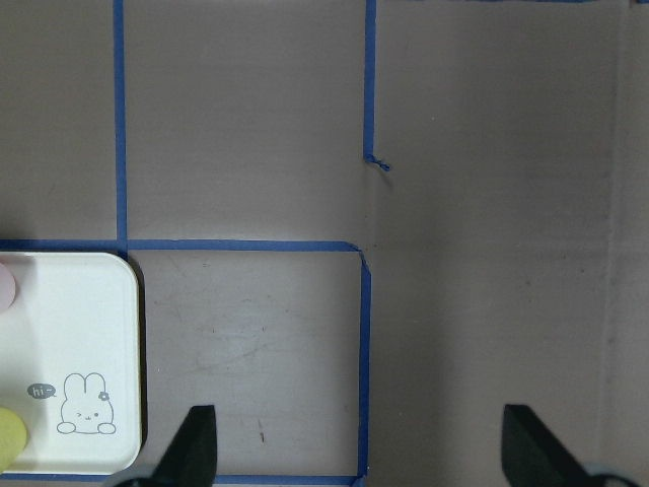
> Let me know the depth of the spot at 360,251. [centimetres] Digits only.
46.4
> What's the distance from my viewpoint to the spot at 276,299, in centimetres? Digits only.
46.8
> What depth would a depth sensor at the camera report for the spot at 525,192, in centimetres? Digits only.
46.0
> Please report the distance between the lens and the spot at 144,272. [centimetres] Digits only.
46.6
> Find the depth of the spot at 32,33. [centimetres] Digits only.
45.0
> Compute the depth of the spot at 405,411 in camera coordinates. [centimetres] Digits only.
47.5
